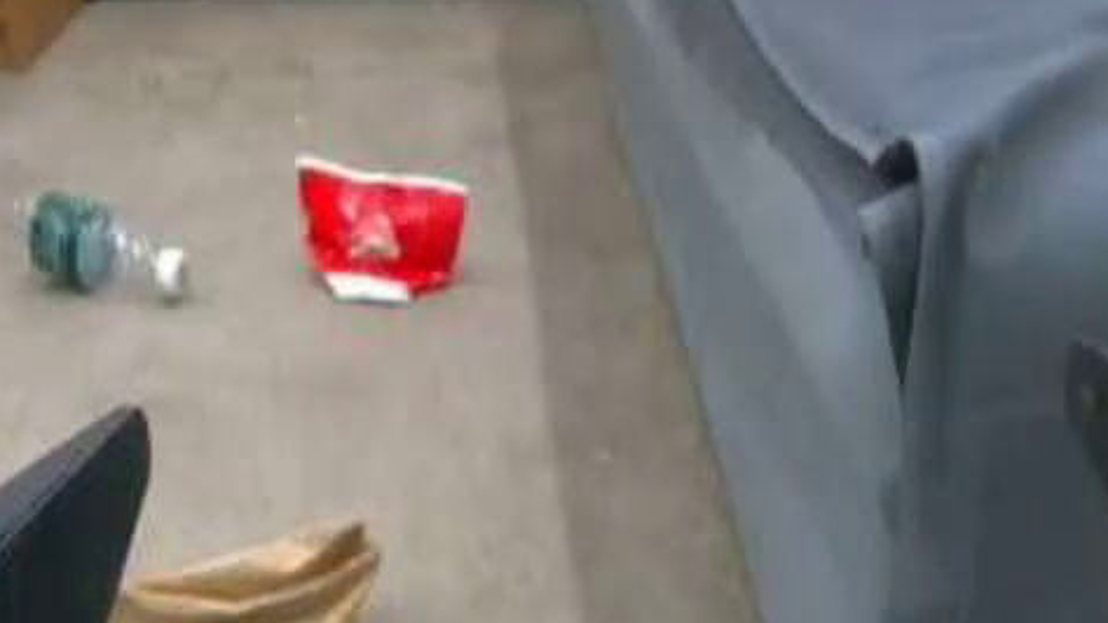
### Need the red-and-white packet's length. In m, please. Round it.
Approximately 0.14 m.

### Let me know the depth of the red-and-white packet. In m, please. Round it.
Approximately 1.08 m.

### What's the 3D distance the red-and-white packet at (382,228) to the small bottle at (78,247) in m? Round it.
Approximately 0.28 m.

